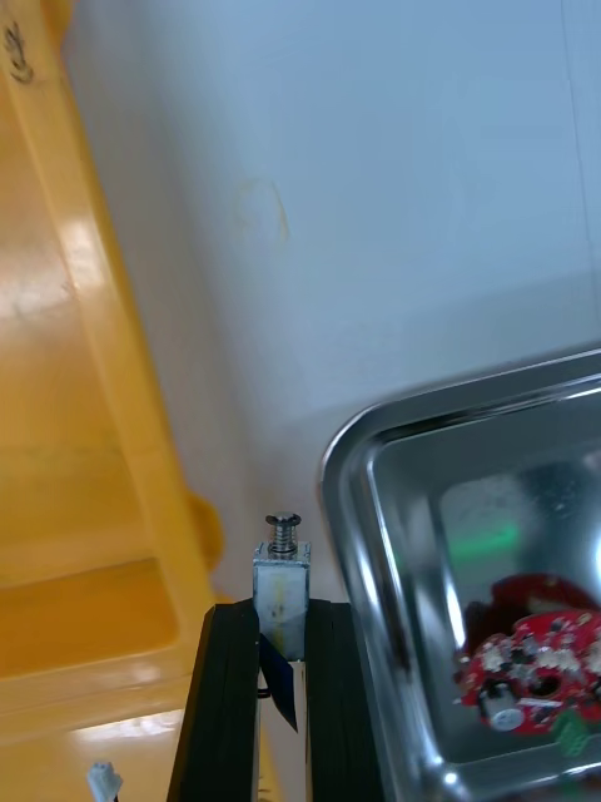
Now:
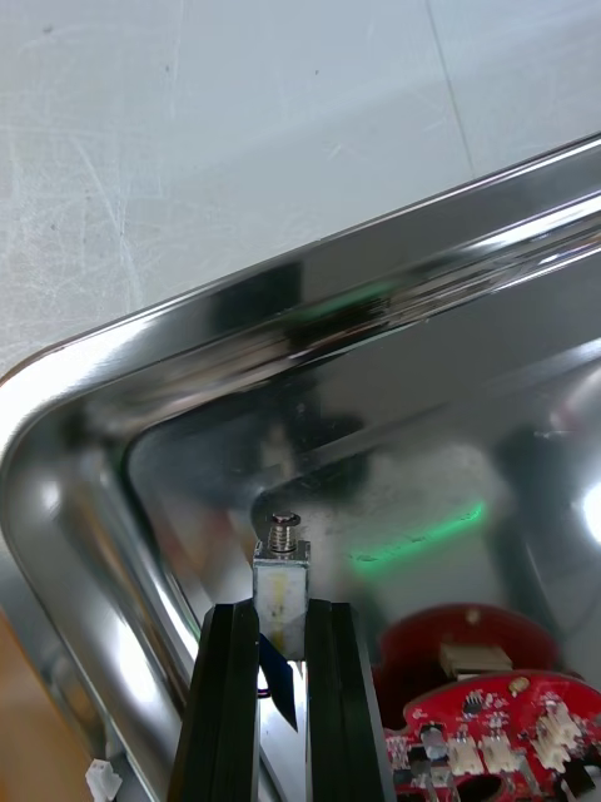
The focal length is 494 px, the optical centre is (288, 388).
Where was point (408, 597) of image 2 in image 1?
[520, 560]
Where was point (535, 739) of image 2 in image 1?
[588, 656]
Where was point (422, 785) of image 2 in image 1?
[515, 675]
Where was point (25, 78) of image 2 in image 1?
[365, 246]
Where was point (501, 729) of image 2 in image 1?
[569, 645]
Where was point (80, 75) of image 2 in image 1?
[395, 248]
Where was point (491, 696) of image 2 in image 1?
[567, 622]
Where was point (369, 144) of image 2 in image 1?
[543, 301]
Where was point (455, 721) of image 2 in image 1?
[543, 635]
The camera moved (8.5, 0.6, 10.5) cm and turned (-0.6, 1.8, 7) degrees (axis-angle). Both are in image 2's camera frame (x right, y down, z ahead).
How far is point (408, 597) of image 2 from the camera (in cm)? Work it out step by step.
Same point in image 1: (520, 560)
Lens distortion: small
Corrected for the turn = (520, 560) rotated by (0.6, -1.8, -7) degrees = (519, 524)
Disparity in x = 519 - 408 = 111 px
Pixels from centre = 519 - 288 = 231 px
Depth = (focal length · move right - pixels from centre · move ahead) / disparity = (494 · 8.5 - 231 · 10.5) / 111 = (4199 - 2425.5) / 111 = 1773.5 / 111 = 16.0 cm
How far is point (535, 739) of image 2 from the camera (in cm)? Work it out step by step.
Same point in image 1: (588, 656)
Lens distortion: small
Corrected for the turn = (588, 656) rotated by (0.6, -1.8, -7) degrees = (595, 608)
Disparity in y = 608 - 739 = -131 px
Pixels from centre = 608 - 388 = 220 px
Depth = (focal length · move down - pixels from centre · move ahead) / disparity = (494 · 0.6 - 220 · 10.5) / (-131) = (296.4 - 2310) / (-131) = -2013.6 / (-131) = 15.4 cm
